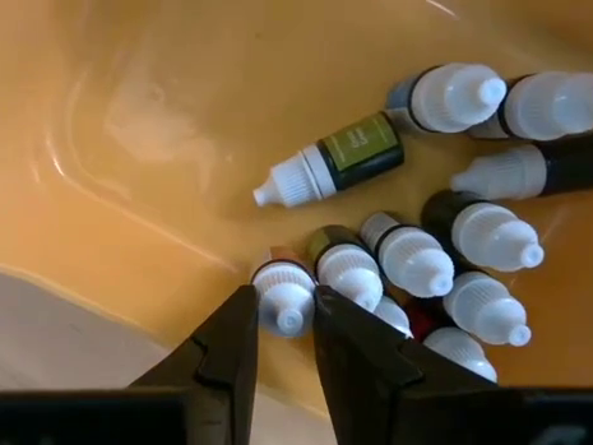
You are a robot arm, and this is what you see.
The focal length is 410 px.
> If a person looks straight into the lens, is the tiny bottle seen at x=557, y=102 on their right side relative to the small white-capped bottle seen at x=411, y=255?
no
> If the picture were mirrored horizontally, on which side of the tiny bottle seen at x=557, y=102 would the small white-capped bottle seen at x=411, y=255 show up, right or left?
right
